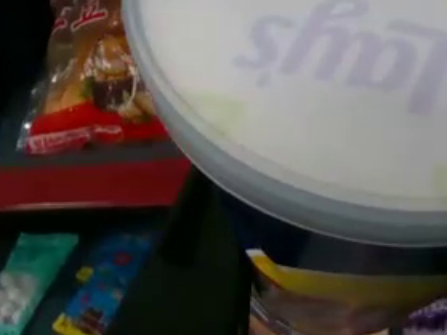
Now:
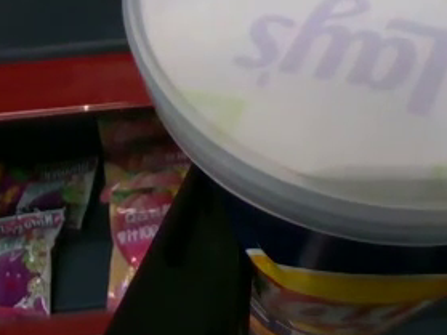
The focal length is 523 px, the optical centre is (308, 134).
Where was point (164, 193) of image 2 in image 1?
hidden
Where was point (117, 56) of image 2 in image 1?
hidden
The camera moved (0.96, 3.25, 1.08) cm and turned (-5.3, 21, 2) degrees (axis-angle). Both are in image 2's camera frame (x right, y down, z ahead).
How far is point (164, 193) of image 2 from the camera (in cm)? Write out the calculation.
Same point in image 1: hidden, so can't triangulate
Depth by eye ≈ 72.8 cm
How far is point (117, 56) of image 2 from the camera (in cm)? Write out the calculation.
Same point in image 1: hidden, so can't triangulate
Depth by eye ≈ 35.9 cm
